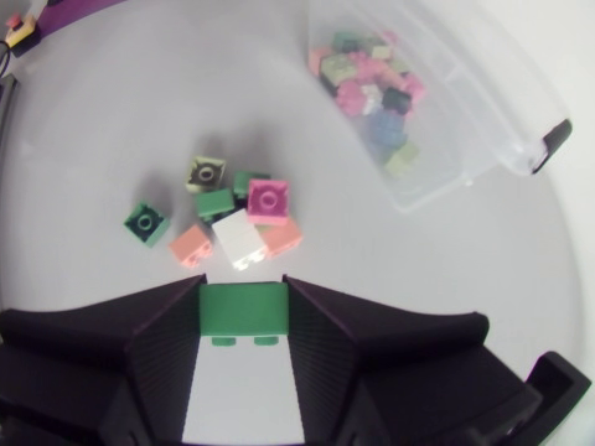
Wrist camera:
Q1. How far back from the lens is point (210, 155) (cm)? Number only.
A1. 28.0

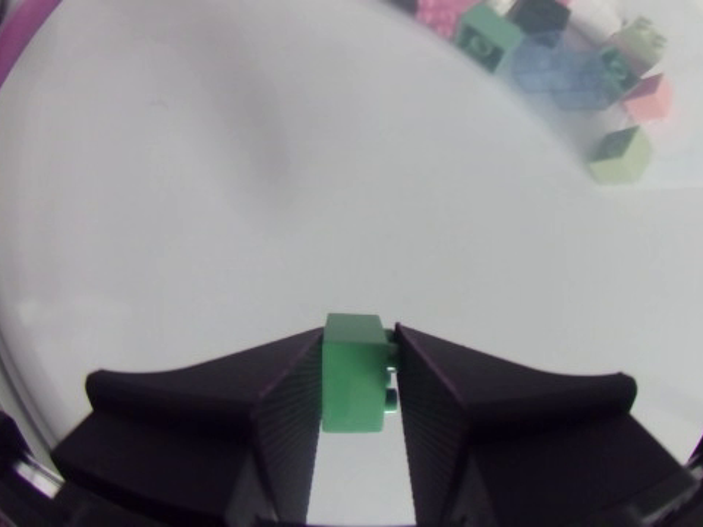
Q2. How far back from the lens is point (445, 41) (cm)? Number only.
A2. 16.2

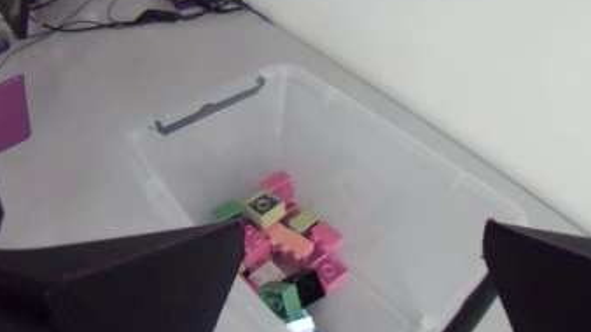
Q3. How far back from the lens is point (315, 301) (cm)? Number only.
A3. 39.5

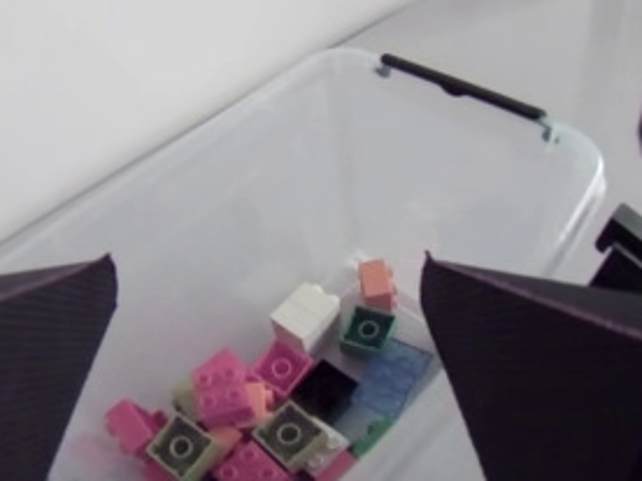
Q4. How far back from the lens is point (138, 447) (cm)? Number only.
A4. 28.1

